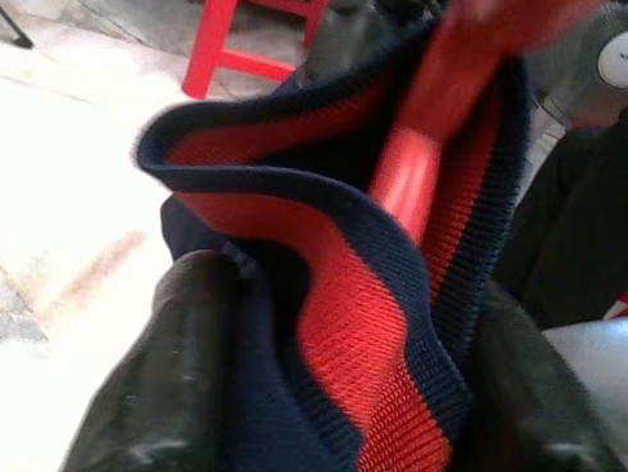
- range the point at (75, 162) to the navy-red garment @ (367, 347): 104 centimeters
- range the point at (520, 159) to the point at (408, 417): 3 centimeters
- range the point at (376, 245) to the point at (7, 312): 87 centimeters
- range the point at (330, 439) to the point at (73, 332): 83 centimeters
